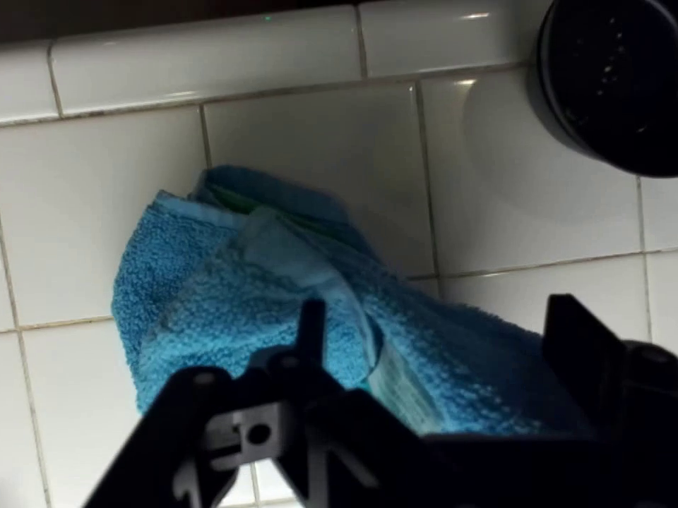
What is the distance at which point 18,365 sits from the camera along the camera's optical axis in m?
0.28

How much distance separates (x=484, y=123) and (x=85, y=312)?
22.9 cm

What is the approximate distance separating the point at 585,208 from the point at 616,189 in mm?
18

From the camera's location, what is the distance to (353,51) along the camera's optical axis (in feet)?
0.86

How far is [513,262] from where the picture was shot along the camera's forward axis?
270 mm

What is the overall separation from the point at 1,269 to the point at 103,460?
115 mm

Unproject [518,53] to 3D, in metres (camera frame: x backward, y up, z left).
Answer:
(-0.261, 0.101, -0.090)

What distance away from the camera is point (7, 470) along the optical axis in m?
0.28

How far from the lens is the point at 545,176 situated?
0.27 m

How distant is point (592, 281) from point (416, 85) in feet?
0.45

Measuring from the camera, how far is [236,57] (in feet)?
0.86

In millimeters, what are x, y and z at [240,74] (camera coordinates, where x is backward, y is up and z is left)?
(-263, 91, 50)

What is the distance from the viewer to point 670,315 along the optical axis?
0.892 ft

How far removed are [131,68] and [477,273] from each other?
20.5 cm

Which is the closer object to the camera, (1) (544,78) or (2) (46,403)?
(1) (544,78)

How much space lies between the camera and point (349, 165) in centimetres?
26.7

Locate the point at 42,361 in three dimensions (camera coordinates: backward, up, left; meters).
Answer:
(-0.275, -0.057, 0.157)

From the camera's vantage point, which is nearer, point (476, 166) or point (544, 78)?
point (544, 78)

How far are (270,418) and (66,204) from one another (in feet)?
0.68

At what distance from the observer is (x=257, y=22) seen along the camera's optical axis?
261mm
